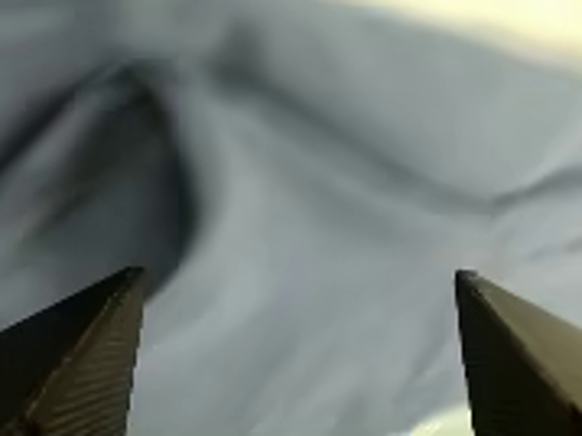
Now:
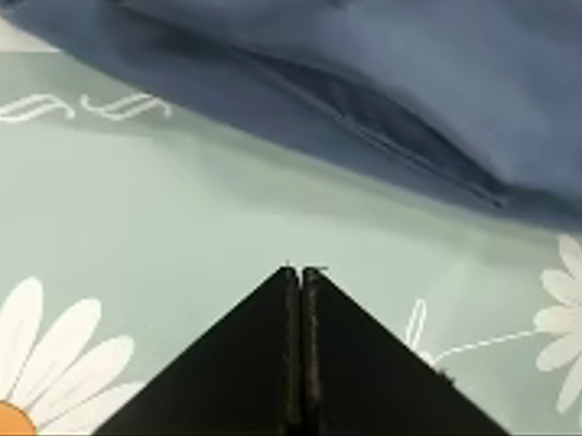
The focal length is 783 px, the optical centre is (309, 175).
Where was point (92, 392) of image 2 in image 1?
out of view
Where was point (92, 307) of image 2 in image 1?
out of view
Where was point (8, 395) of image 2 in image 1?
out of view
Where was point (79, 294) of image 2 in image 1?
out of view
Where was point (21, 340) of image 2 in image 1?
out of view
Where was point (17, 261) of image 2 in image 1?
out of view
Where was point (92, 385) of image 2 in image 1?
out of view
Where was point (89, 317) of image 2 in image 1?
out of view
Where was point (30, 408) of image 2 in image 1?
out of view
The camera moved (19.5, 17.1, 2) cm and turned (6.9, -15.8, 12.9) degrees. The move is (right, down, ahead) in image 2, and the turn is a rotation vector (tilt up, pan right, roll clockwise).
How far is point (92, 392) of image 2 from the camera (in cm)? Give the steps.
Same point in image 1: out of view, so can't triangulate
Estimated depth ~ 27.4 cm
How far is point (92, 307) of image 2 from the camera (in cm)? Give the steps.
Same point in image 1: out of view, so can't triangulate
Estimated depth ~ 27.4 cm
